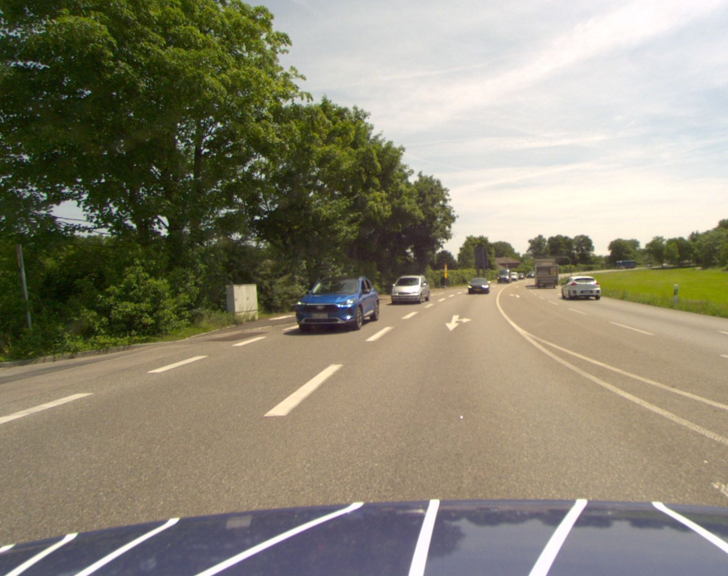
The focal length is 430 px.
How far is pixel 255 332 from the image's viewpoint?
1494cm

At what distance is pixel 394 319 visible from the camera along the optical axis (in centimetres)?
1762

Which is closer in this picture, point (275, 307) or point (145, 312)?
point (145, 312)

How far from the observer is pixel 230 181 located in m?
17.8

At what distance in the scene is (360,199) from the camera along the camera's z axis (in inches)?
1045

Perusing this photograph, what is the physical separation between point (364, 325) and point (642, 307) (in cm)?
1291

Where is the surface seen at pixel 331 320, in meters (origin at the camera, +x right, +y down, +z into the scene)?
(-0.82, 0.91, 12.76)

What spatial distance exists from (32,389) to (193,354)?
10.2ft

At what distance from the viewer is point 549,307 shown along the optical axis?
1998cm

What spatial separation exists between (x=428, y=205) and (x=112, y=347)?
29.2 m

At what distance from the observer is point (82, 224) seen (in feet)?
51.8

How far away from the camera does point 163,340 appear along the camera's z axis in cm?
1377

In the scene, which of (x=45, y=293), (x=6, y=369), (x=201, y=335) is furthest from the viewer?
(x=45, y=293)

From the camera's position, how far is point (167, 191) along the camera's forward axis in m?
16.7

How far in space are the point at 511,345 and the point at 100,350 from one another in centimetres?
1039

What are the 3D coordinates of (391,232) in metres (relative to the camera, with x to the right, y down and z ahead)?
(2.60, -4.67, 36.56)

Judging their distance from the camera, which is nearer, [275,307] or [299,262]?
[275,307]

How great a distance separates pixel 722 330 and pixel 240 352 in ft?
41.3

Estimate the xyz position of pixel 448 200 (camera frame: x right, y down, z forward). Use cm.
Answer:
(951, -965, 4663)

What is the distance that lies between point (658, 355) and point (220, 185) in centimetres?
1573

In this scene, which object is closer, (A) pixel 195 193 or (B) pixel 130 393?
(B) pixel 130 393

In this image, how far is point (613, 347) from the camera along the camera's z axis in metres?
8.76

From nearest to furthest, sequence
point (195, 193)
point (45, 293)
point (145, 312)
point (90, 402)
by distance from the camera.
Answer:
point (90, 402) < point (145, 312) < point (195, 193) < point (45, 293)
